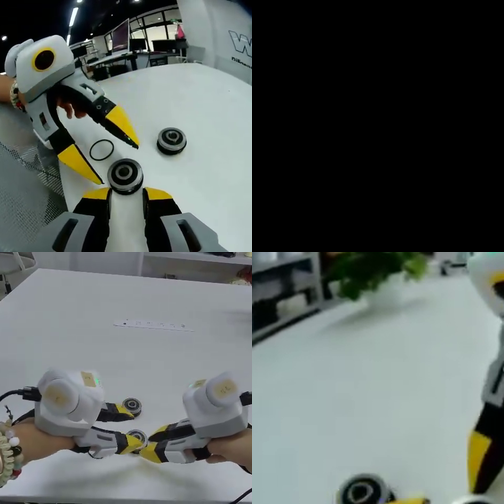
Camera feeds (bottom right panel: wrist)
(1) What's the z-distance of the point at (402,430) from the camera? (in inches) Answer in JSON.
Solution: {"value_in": 9.7}
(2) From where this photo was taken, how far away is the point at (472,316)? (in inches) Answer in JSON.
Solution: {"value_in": 21.9}
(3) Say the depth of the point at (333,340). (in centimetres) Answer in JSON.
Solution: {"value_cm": 64.5}
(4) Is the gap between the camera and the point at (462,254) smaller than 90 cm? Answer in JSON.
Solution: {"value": false}
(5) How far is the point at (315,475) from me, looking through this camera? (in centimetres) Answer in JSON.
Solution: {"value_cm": 22.1}
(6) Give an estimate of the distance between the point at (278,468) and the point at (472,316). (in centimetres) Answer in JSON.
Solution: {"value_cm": 52.7}
